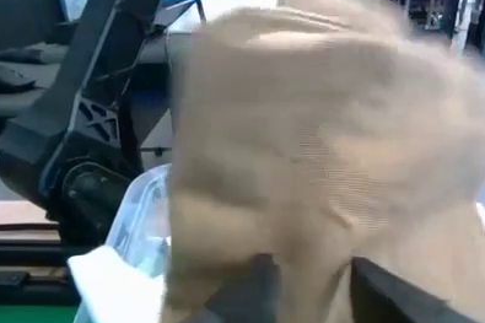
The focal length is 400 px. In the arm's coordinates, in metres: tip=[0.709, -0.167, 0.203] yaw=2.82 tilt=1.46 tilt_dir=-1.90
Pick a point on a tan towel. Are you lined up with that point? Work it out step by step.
Tan towel: pixel (332, 140)
Going straight down, the gripper lands at: (314, 271)
Error right in the image ~ 0.003 m
Error up in the image ~ 0.009 m
Image right, in the arm's axes = (cos(yaw), sin(yaw)) = (cos(2.82), sin(2.82)) = (-0.949, 0.316)
Image up, in the arm's axes = (-sin(yaw), cos(yaw)) = (-0.316, -0.949)
Move = error right * image right + error up * image up = 0.003 * (-0.949, 0.316) + 0.009 * (-0.316, -0.949) = (-0.006, -0.008) m
Goal = tip + move = (0.709, -0.167) + (-0.006, -0.008) = (0.703, -0.175) m
Distance to move = sqrt((-0.006)**2 + (-0.008)**2) = 0.010 m
Lined up (within 0.02 m)? 0.010 < 0.02, so yes
